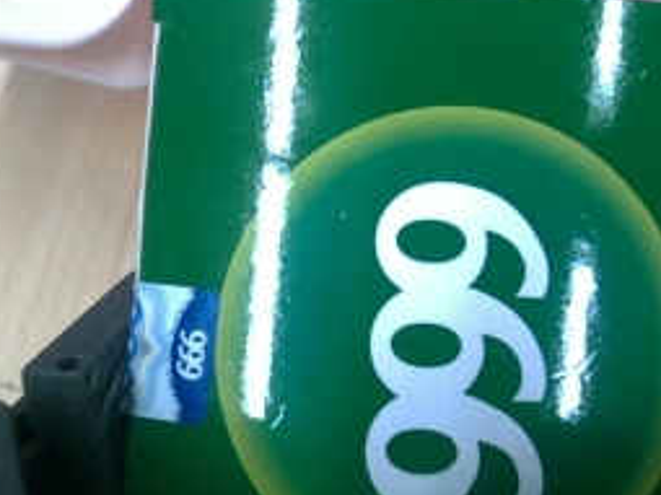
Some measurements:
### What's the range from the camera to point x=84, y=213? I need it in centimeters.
It's 30.3 centimeters away.

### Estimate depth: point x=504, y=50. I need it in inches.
The depth is 2.8 inches.

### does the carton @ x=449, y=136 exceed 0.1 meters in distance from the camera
No

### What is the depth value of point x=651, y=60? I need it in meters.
I'd say 0.069 meters.

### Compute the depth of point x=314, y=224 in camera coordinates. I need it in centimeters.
Depth: 7.1 centimeters.

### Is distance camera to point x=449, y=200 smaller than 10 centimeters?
Yes

